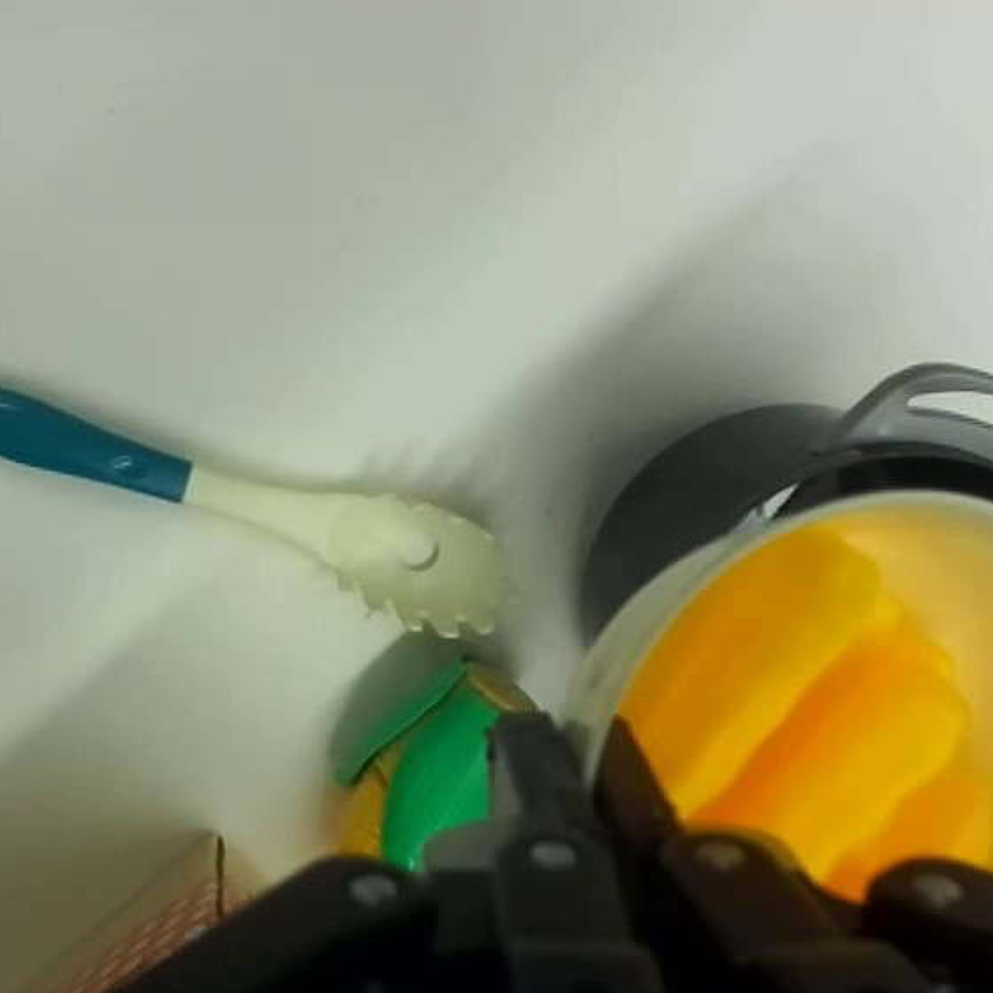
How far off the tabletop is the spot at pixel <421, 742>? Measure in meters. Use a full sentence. The spot at pixel <421, 742> is 0.029 meters above the tabletop.
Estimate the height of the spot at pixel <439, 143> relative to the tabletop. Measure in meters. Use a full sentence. The spot at pixel <439, 143> is 0.000 meters above the tabletop.
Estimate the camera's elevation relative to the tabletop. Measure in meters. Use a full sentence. The camera is 0.361 meters above the tabletop.
